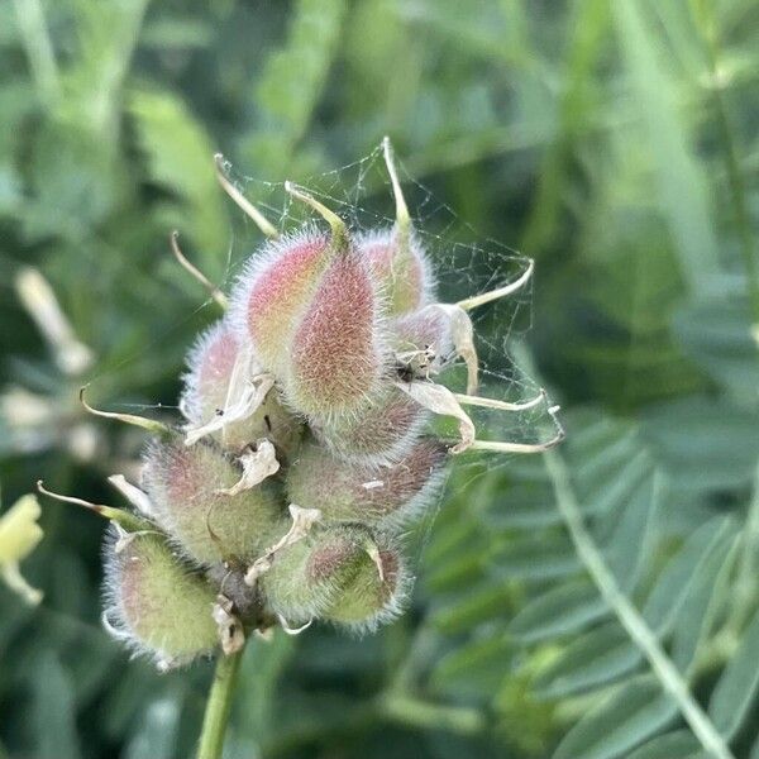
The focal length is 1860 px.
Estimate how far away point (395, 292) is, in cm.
13.2
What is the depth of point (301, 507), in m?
0.125
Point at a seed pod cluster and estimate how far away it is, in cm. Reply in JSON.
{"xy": [291, 450], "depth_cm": 12.8}
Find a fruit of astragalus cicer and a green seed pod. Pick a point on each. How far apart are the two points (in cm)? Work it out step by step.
Fruit of astragalus cicer: pixel (314, 323), depth ≈ 12.7 cm
Green seed pod: pixel (364, 483), depth ≈ 12.6 cm
Gap across the image ≈ 1.1 cm
Depth gap = 12.7 - 12.6 = 0.1 cm
Total distance = √(gap across the image² + depth gap²) = √(1.1² + 0.1²) = 1.1 cm
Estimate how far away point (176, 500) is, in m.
0.127
